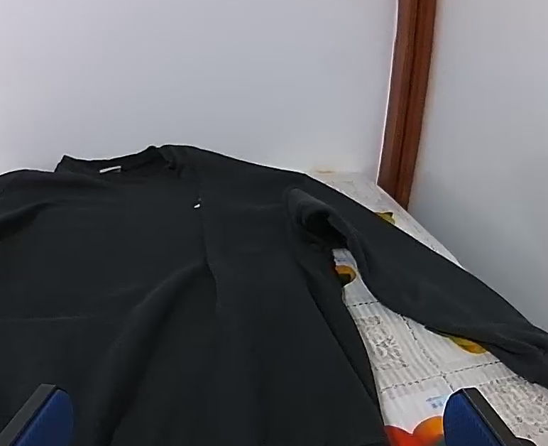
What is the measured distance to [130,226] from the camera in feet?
1.900

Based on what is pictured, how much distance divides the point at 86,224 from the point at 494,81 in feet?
2.104

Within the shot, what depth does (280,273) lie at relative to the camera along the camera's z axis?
490mm

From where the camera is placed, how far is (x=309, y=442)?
0.977 feet

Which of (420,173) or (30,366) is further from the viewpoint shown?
(420,173)

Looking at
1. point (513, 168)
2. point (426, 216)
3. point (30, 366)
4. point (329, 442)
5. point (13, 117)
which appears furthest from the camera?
point (426, 216)

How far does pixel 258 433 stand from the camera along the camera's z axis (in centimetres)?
30.5

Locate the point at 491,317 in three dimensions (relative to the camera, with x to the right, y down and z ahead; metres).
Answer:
(0.247, 0.101, 0.449)

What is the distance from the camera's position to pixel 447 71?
0.720 metres

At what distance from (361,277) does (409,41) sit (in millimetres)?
505

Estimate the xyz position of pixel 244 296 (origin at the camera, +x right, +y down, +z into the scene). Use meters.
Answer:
(-0.030, 0.076, 0.455)

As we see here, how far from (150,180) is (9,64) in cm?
33.3

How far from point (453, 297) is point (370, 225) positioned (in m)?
0.156

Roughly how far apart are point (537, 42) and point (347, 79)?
0.366 meters

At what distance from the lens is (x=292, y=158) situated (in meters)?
0.834

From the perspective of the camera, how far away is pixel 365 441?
0.299 meters

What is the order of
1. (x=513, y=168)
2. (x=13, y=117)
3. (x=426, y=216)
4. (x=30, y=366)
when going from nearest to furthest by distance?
(x=30, y=366)
(x=513, y=168)
(x=13, y=117)
(x=426, y=216)

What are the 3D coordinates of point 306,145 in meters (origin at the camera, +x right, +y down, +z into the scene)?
(0.061, -0.147, 0.829)

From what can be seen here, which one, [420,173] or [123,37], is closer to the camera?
[123,37]

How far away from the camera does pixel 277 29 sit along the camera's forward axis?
71.8cm

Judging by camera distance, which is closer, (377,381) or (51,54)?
(377,381)

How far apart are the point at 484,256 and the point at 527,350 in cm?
29.9

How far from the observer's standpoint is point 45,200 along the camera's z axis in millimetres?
636
